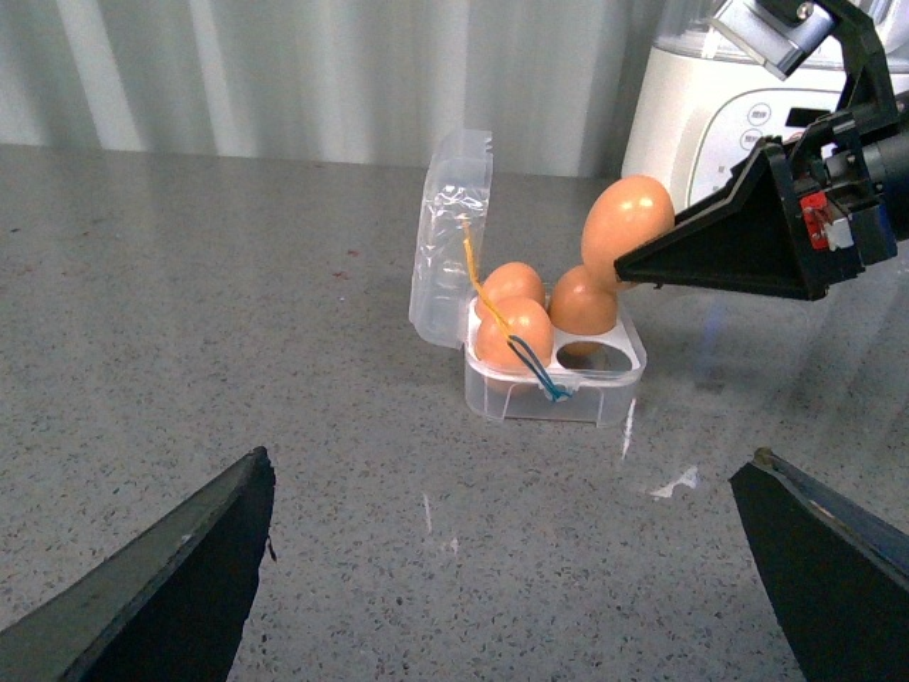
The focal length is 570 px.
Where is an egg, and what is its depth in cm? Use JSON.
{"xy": [632, 212], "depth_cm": 27.1}
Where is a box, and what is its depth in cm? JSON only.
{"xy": [601, 382], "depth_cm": 29.9}
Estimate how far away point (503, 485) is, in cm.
27.6
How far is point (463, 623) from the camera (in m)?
0.22
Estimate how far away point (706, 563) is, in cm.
24.3
